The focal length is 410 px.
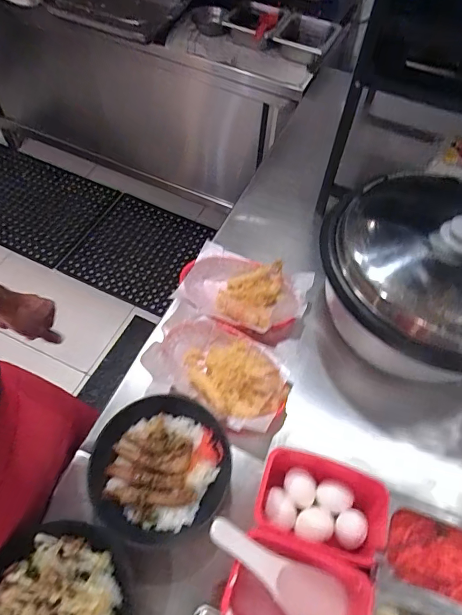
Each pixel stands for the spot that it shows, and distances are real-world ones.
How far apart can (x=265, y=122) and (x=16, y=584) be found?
1.247m

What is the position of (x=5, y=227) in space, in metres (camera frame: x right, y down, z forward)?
(-1.027, -0.367, 1.904)

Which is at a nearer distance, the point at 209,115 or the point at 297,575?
the point at 297,575

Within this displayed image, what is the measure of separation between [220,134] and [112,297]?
2.587ft

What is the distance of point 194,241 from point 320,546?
1.515 m

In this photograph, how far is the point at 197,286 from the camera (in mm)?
784

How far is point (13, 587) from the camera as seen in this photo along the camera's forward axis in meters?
0.499

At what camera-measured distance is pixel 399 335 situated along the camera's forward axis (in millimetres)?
575

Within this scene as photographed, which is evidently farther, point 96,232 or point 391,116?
point 96,232

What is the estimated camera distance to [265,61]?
46.41 inches

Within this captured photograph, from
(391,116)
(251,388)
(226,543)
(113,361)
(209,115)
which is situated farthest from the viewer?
(113,361)

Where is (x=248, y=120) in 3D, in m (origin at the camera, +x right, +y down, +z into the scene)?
(0.059, -0.619, 1.334)

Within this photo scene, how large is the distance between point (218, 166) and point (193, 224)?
14.16 inches

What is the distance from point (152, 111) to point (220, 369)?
1.276 metres

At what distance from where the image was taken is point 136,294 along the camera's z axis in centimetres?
173.7

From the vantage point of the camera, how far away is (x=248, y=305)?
2.371 feet

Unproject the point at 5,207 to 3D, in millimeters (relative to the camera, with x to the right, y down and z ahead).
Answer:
(-1052, -471, 1945)

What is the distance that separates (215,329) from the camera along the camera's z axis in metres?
0.709

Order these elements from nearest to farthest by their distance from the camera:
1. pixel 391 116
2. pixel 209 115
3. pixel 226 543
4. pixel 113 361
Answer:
pixel 226 543 < pixel 391 116 < pixel 209 115 < pixel 113 361

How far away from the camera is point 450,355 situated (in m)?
0.547

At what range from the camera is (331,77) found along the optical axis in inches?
46.16

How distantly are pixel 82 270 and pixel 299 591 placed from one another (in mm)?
1549

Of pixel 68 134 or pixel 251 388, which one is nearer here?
pixel 251 388
